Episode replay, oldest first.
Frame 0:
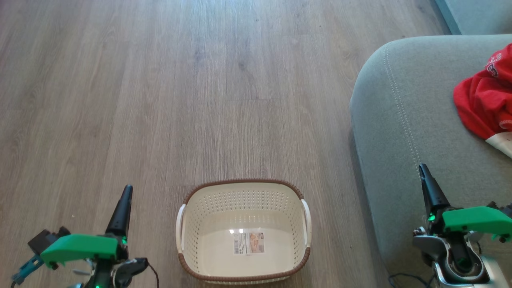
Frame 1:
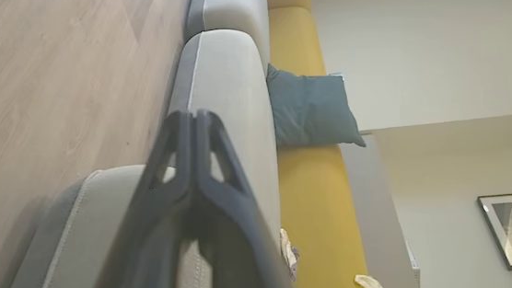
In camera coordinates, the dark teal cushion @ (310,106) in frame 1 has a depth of 216 centimeters.
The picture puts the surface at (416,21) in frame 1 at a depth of 329 centimeters.
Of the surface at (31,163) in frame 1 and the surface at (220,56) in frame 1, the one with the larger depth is the surface at (220,56) in frame 1.
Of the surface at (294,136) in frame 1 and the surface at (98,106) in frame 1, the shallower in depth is the surface at (98,106) in frame 1.
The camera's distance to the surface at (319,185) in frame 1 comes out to 199 centimeters.
